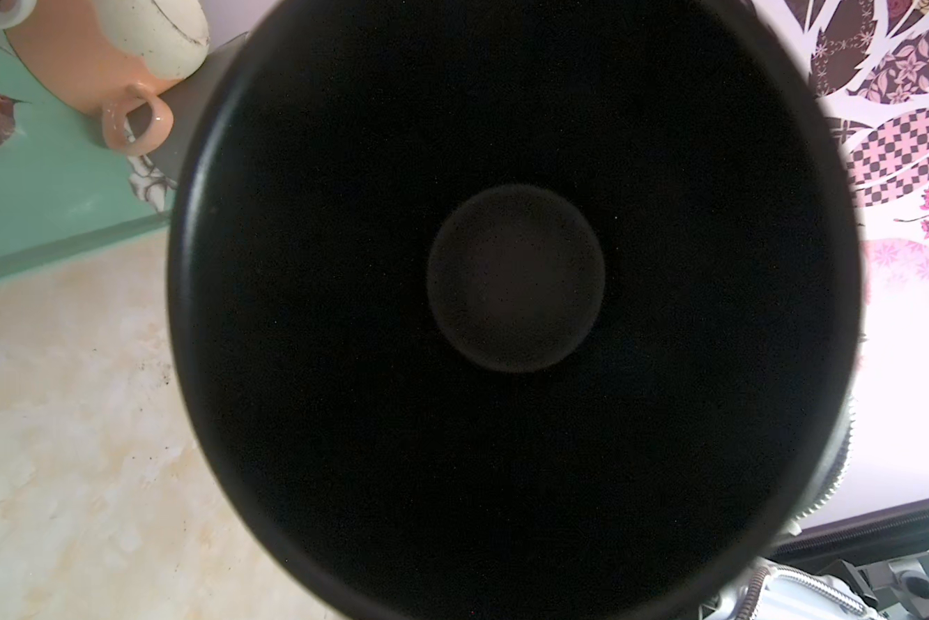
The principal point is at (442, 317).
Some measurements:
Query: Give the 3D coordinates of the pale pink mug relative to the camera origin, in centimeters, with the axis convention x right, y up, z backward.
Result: -21.8, 15.7, -29.8
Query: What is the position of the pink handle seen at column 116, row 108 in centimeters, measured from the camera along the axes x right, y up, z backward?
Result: -23.7, 12.7, -32.8
